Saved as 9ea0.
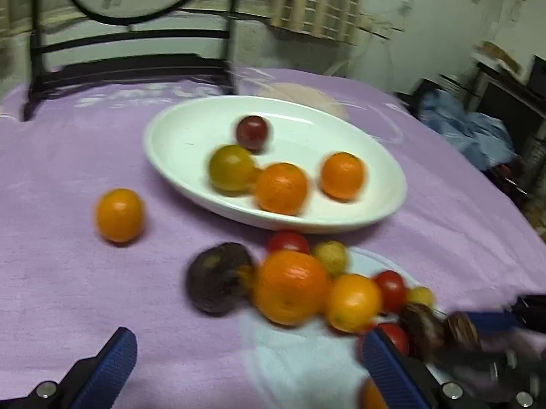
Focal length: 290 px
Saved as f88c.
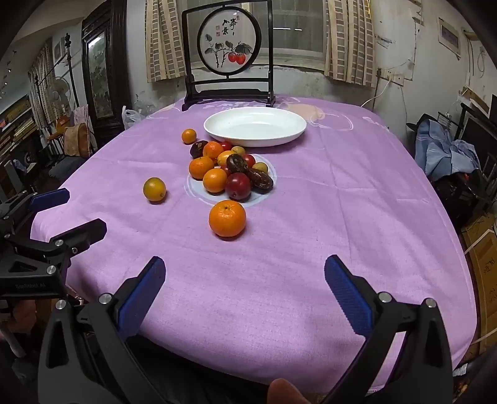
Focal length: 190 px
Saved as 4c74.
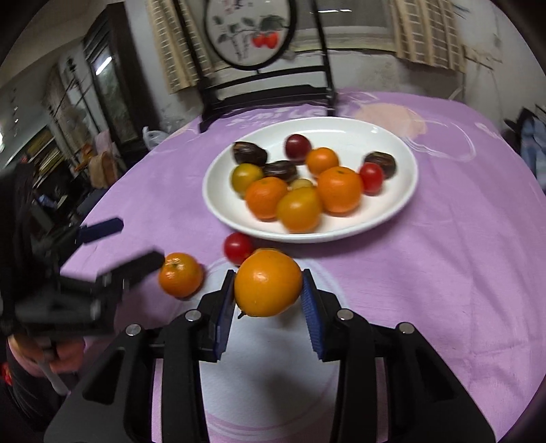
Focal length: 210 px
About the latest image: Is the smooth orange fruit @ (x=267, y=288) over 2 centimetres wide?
Yes
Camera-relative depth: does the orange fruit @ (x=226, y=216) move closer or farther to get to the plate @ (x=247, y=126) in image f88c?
Farther
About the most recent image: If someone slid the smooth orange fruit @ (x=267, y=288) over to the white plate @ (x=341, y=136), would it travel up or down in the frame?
Up
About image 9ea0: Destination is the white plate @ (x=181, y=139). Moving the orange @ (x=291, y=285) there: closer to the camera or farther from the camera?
Farther
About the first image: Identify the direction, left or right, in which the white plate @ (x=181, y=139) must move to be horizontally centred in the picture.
Right
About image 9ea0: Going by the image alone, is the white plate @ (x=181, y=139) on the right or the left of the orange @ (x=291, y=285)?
Left
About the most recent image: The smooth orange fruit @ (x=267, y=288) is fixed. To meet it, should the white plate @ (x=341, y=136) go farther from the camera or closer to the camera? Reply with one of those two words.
Closer
